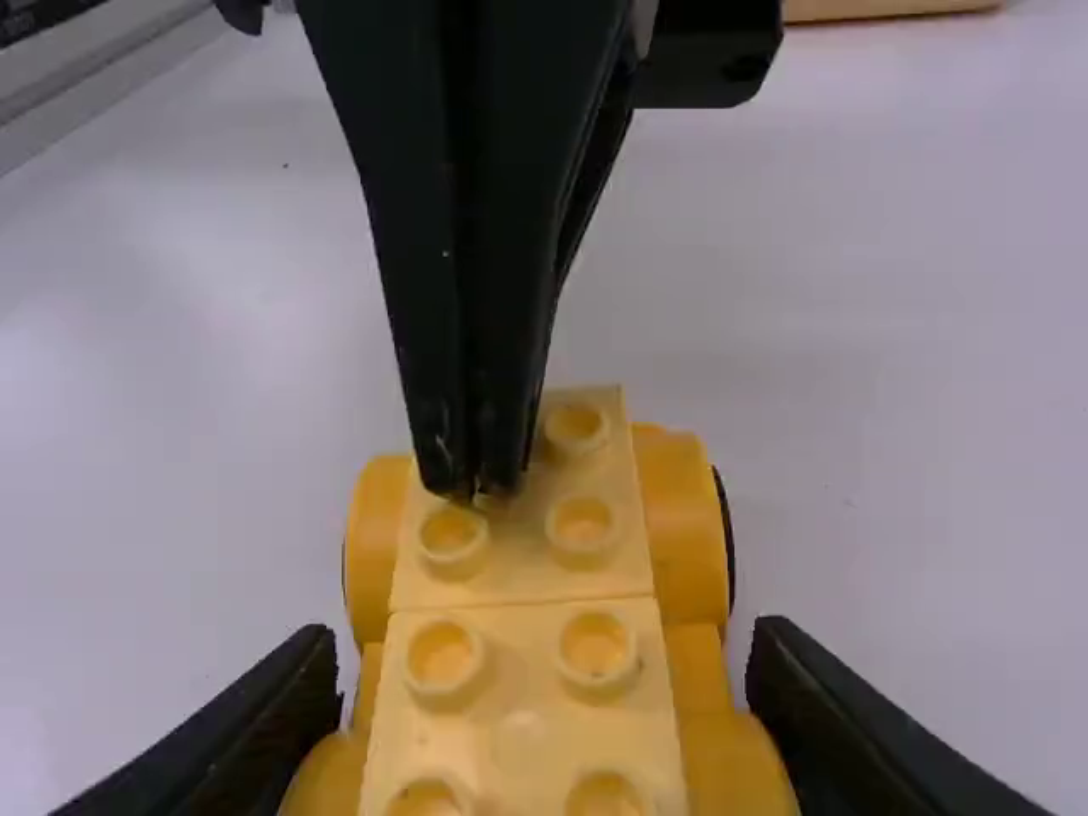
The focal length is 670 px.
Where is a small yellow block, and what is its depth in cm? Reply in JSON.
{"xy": [519, 709], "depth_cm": 6.9}
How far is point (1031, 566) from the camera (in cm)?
11.8
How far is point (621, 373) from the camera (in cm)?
16.6
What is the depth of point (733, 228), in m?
0.212
